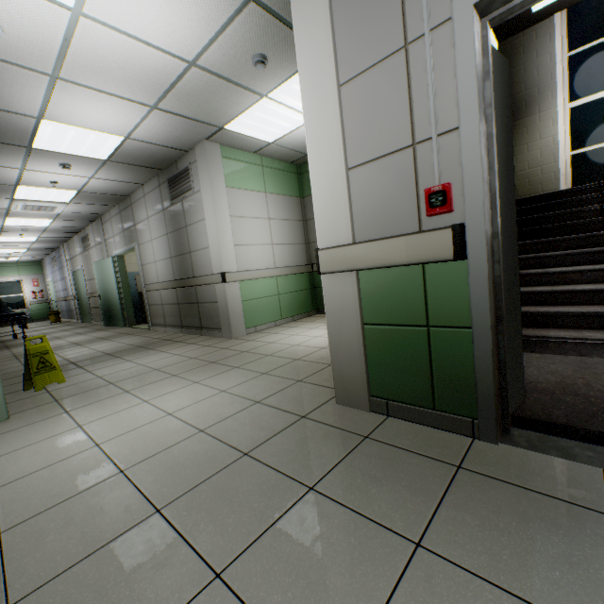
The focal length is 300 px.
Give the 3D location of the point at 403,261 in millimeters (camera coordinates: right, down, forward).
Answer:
(577, -228, 1718)

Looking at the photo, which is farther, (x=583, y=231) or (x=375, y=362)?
(x=583, y=231)

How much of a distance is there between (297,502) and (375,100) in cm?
213

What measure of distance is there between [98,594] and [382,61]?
8.77 feet

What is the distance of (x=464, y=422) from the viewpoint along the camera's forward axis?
1659 mm

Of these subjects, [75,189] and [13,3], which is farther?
[75,189]

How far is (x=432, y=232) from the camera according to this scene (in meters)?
1.59

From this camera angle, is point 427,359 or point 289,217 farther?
point 289,217

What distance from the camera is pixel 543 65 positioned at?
574 centimetres

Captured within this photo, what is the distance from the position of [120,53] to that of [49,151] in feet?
9.06

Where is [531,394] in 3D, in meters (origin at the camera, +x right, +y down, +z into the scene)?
(1.56, 0.62, 2.05)

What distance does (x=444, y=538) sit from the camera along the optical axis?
1.08 metres

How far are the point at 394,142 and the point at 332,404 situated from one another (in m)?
1.77

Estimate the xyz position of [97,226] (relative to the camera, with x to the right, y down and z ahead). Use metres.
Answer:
(-6.26, -2.33, 9.25)

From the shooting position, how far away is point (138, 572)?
1.09 meters

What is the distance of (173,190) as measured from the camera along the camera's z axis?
5.81m

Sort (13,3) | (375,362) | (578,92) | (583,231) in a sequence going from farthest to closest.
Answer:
(578,92) → (583,231) → (13,3) → (375,362)

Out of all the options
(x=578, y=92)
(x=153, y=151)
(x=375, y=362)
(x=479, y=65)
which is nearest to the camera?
(x=479, y=65)

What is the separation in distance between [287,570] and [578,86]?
848 centimetres

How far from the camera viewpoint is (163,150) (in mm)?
5078

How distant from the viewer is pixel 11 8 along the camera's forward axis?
235 cm

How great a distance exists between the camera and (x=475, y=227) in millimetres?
1479

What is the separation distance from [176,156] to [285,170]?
210 cm
